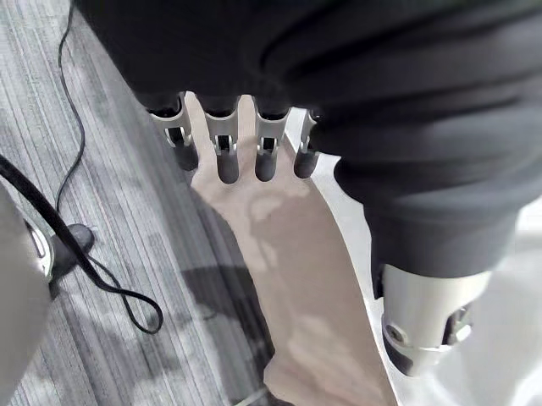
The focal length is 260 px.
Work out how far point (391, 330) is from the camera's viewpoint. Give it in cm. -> 8.4 centimetres
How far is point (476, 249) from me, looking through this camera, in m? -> 0.061 metres
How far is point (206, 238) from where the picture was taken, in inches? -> 22.7 inches
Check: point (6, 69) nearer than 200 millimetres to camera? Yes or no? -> no
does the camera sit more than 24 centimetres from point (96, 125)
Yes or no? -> yes
